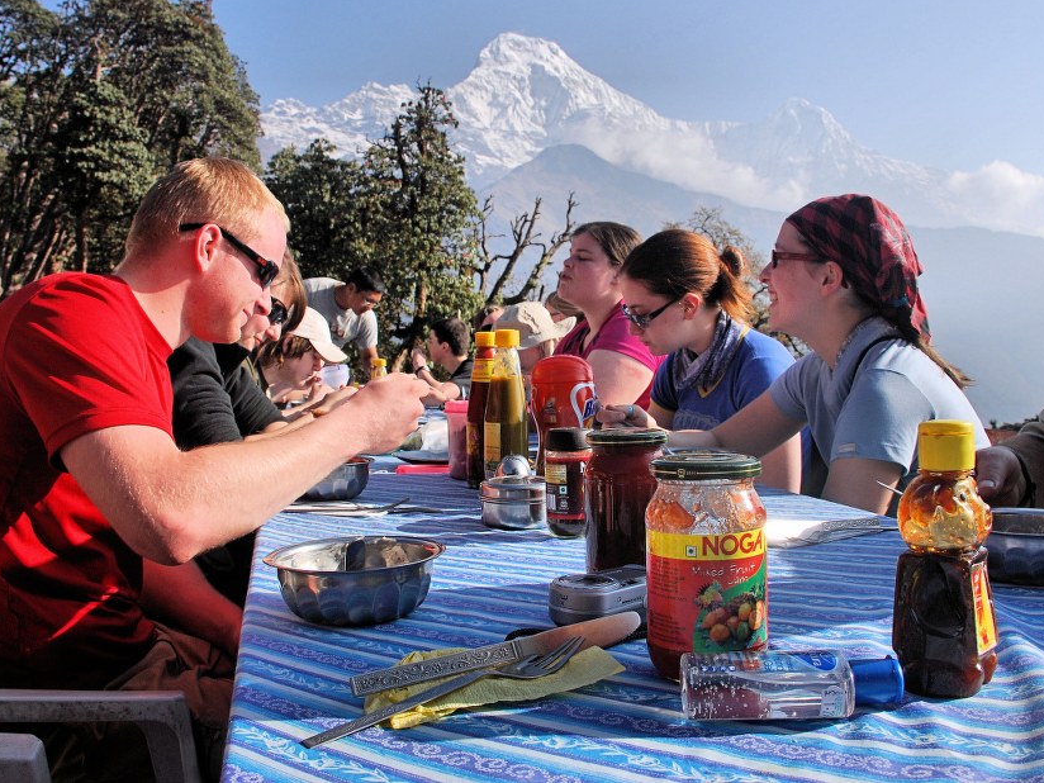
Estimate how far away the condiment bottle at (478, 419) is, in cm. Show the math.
Endpoints: (484, 331), (473, 487)
Real size ≈ 24.7 cm
Size in the image = √((484 − 473)² + (487 − 331)²) = 156 px
Focal length ≈ 970 px
Depth = focal length × real size ÷ size in the image = 970 × 24.7 ÷ 156 = 153.6 cm
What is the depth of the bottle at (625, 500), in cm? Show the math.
Endpoints: (626, 428), (621, 567)
Real size ≈ 12.3 cm
Size in the image = √((626 − 621)² + (567 − 428)²) = 139 px
Depth = focal length × real size ÷ size in the image = 970 × 12.3 ÷ 139 = 85.8 cm
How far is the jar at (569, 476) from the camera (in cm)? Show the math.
Endpoints: (569, 427), (561, 538)
Real size ≈ 12.0 cm
Size in the image = √((569 − 561)² + (538 − 427)²) = 111 px
Depth = focal length × real size ÷ size in the image = 970 × 12.0 ÷ 111 = 104.9 cm
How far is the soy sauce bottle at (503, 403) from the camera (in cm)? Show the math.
Endpoints: (495, 329), (495, 476)
Real size ≈ 19.7 cm
Size in the image = 476 − 329 = 147 px
Depth = focal length × real size ÷ size in the image = 970 × 19.7 ÷ 147 = 130.0 cm
